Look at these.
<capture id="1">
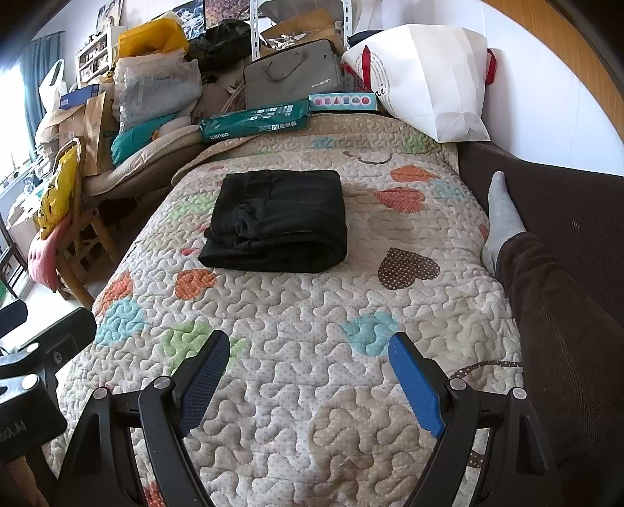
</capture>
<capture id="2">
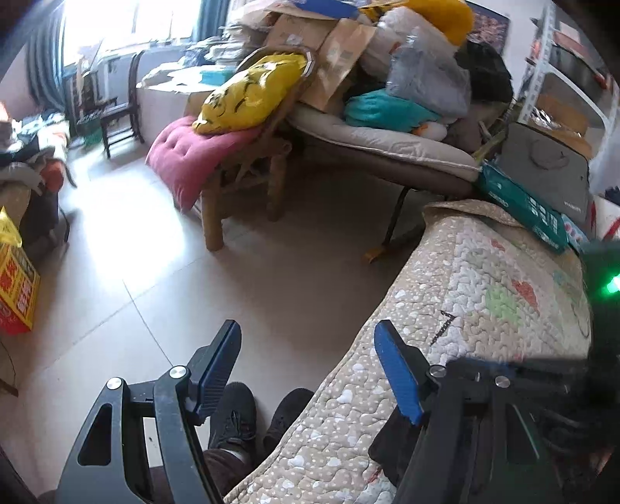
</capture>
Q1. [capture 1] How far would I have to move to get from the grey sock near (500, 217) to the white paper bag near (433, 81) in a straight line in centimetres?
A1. ~35.7 centimetres

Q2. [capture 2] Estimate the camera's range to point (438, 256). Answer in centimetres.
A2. Point (438, 256) sits about 37.4 centimetres away.

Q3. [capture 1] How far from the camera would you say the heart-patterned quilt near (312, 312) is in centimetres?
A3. 24.8 centimetres from the camera.

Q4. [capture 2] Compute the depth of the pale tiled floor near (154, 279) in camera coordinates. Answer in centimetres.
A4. Maybe 60.5 centimetres.

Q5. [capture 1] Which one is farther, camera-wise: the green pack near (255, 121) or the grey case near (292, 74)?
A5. It's the grey case.

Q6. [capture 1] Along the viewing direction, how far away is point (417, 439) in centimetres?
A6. That's 13.5 centimetres.

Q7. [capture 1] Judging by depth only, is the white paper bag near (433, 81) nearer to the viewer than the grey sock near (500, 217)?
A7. No.

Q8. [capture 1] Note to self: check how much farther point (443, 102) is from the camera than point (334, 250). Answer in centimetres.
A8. Something like 12.0 centimetres.

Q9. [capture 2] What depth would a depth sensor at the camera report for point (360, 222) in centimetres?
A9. I'd say 96.3 centimetres.

